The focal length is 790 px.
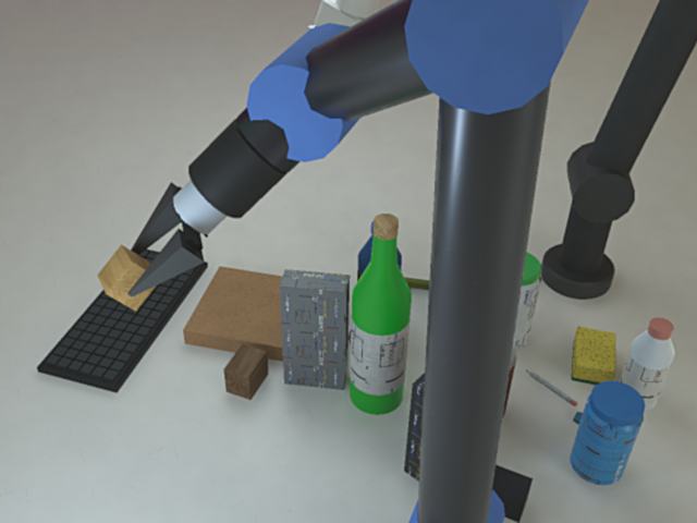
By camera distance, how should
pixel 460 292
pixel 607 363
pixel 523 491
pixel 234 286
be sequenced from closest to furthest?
pixel 460 292 → pixel 523 491 → pixel 607 363 → pixel 234 286

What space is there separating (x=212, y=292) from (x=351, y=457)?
0.36 meters

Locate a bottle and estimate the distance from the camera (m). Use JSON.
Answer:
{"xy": [380, 325], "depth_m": 0.984}

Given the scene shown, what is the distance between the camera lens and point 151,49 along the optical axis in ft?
6.69

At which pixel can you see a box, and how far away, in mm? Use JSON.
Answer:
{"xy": [315, 328], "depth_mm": 1054}

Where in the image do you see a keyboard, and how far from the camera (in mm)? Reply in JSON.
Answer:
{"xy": [117, 333], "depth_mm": 1180}

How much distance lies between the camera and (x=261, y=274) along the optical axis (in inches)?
50.31

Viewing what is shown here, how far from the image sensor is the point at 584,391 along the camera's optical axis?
44.47 inches

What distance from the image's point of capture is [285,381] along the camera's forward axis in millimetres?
1126

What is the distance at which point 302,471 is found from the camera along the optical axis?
1.01 m

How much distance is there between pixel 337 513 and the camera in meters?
0.96

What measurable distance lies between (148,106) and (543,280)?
99.3cm

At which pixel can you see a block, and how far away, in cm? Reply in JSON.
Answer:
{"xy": [124, 277], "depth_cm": 75.1}

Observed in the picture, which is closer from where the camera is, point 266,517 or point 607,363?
point 266,517

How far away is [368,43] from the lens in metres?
0.56

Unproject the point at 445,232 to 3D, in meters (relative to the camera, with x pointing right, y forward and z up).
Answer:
(0.069, 0.559, 0.020)

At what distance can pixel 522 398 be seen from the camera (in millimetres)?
1117

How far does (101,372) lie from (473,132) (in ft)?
2.60

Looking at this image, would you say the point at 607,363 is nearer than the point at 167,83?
Yes

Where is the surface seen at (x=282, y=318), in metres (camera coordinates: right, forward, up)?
(-0.088, 1.050, -0.076)

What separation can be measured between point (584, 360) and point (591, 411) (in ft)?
0.62
